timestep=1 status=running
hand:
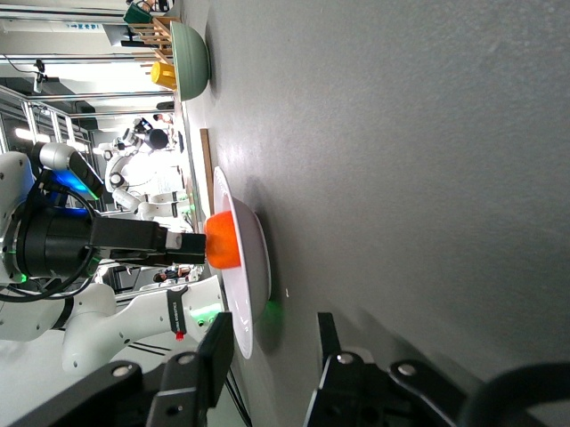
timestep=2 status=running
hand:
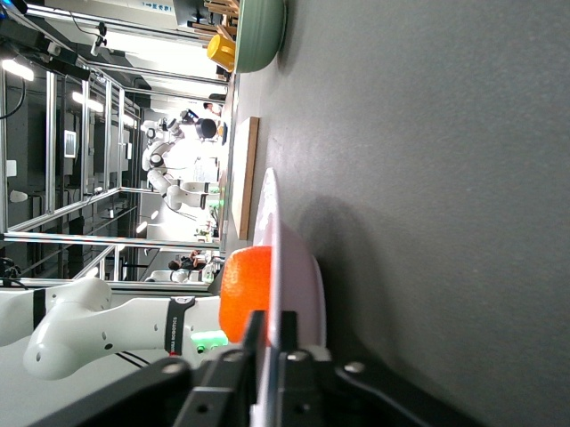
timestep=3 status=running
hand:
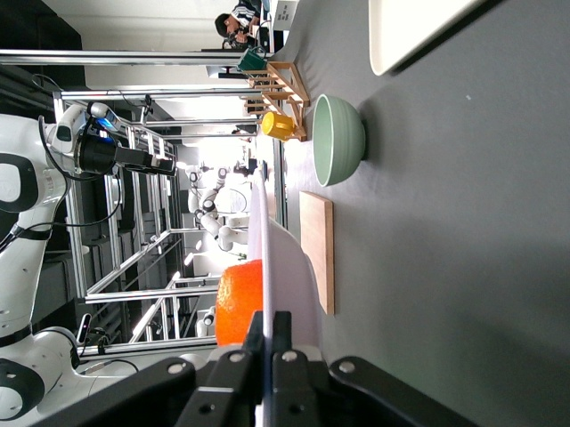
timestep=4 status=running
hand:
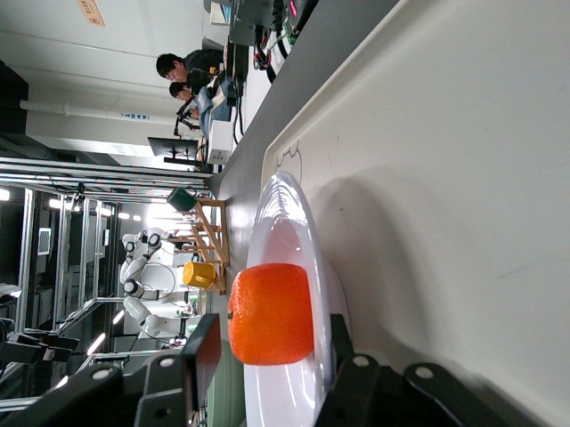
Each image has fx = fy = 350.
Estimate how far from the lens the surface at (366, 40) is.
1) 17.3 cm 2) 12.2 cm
1

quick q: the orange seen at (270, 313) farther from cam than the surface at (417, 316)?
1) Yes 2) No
1

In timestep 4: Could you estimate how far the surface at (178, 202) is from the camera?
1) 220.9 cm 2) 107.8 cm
2

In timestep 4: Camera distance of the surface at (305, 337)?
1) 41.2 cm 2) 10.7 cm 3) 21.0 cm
3

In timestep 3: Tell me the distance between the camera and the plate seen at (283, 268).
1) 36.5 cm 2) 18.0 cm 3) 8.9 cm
2

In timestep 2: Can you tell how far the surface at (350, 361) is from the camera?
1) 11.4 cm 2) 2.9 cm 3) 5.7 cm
1

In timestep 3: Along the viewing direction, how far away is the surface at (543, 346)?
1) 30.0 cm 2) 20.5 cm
2

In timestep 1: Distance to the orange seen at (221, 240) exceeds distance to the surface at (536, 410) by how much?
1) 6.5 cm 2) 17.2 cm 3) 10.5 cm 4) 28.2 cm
4

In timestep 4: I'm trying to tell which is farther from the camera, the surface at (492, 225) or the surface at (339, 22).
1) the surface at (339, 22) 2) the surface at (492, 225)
1

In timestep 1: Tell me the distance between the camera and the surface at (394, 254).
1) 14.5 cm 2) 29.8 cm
1

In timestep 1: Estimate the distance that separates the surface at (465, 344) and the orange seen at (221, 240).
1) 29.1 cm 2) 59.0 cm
1

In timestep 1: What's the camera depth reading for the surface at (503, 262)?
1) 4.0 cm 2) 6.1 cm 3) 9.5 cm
3

